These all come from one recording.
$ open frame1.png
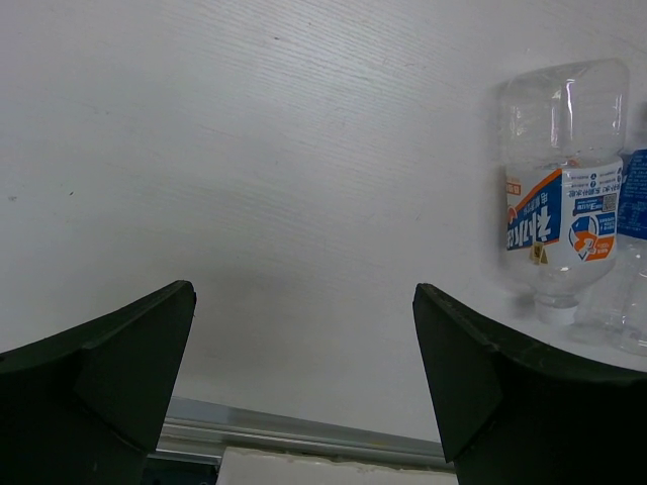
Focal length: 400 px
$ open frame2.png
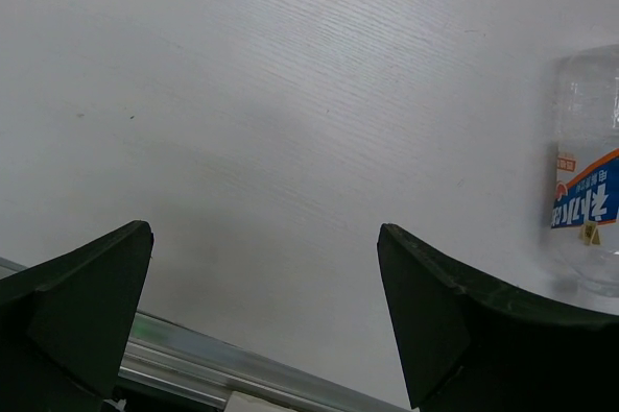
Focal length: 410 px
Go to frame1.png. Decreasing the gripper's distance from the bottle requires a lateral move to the right.
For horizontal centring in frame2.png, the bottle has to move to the left.
